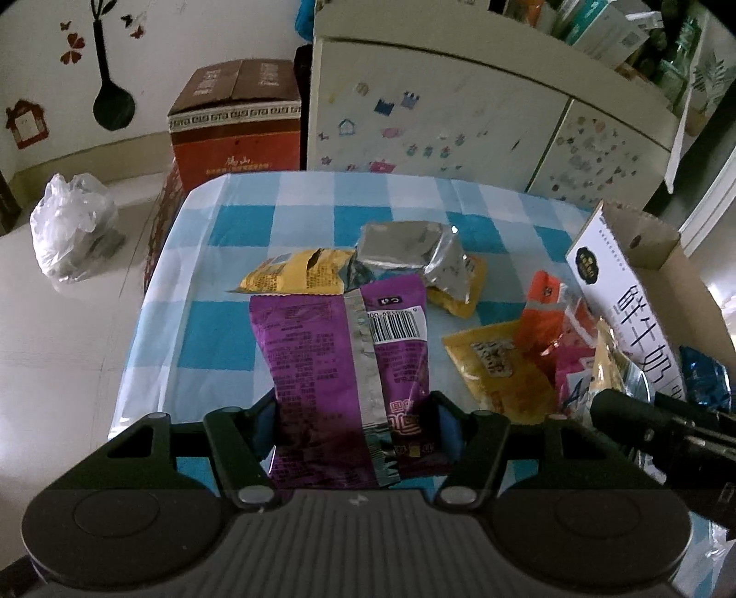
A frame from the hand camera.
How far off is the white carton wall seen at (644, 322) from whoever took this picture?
20.4 centimeters

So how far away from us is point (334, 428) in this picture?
12.5 centimeters

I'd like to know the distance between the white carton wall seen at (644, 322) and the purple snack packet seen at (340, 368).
24.8 centimeters

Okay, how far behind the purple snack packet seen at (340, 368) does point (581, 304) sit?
9.5 centimeters

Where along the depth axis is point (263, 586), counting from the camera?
3.7 centimeters

